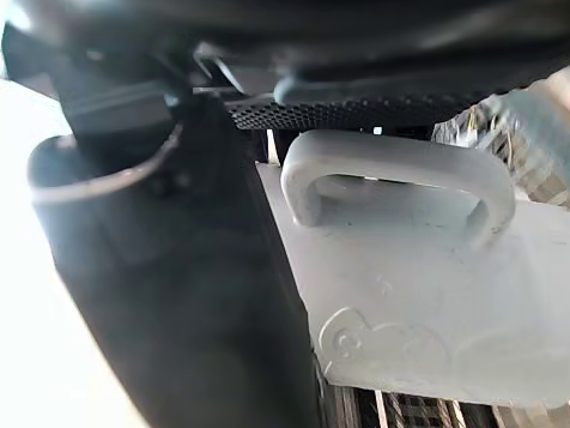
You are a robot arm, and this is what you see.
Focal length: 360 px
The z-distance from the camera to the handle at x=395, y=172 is 0.08 m.
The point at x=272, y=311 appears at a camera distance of 0.06 m.
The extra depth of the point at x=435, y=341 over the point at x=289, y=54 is 0.05 m.
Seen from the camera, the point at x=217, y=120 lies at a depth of 0.06 m.
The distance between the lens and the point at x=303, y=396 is 0.07 m.
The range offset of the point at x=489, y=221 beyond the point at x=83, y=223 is 0.04 m.
